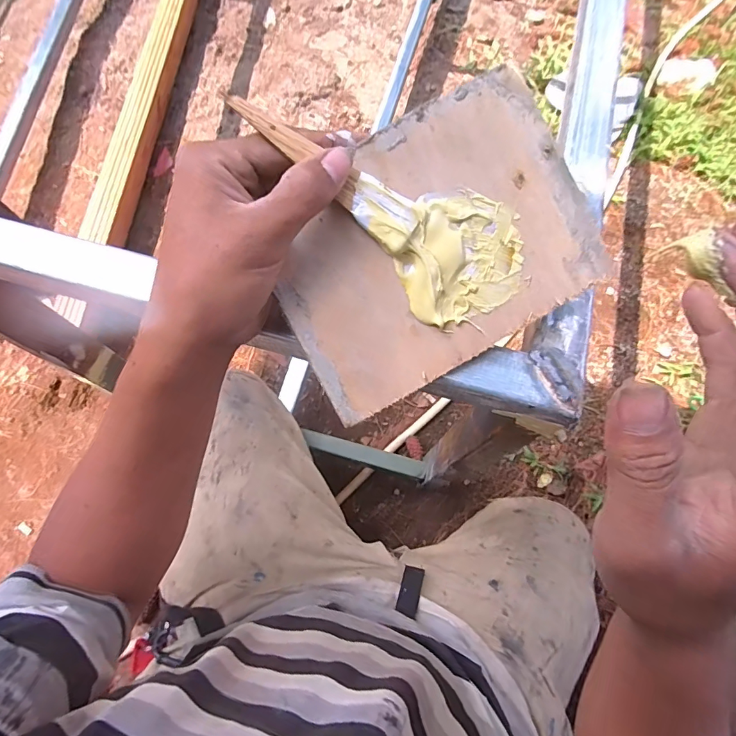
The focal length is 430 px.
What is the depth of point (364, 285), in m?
0.239
